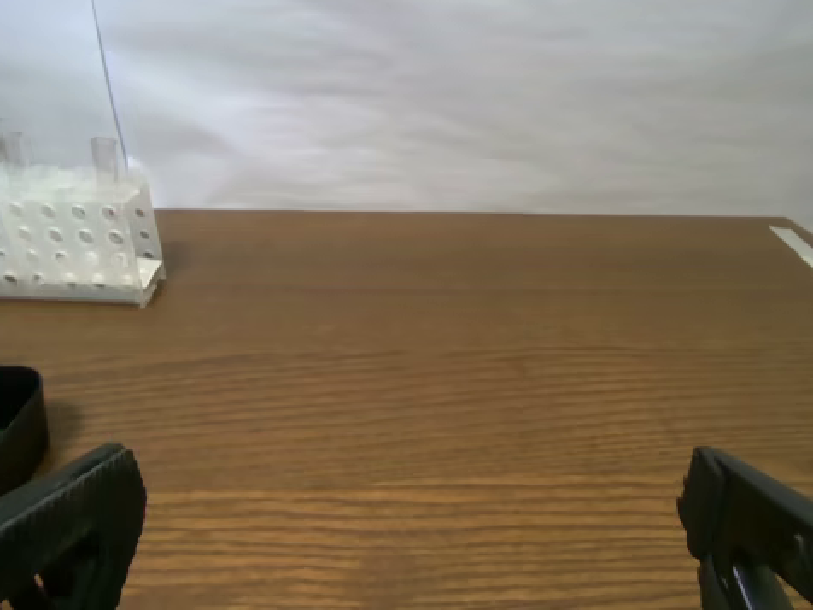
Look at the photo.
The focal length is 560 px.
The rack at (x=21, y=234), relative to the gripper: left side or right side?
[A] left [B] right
A
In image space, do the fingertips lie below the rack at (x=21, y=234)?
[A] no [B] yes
B
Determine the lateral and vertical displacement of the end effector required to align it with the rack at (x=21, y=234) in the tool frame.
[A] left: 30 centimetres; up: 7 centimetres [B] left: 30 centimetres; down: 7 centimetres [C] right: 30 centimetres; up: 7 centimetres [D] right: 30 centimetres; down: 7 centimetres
B
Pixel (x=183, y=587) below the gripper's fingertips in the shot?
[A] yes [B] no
A
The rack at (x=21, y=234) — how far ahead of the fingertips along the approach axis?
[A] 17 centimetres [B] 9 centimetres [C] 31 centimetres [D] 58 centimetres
C
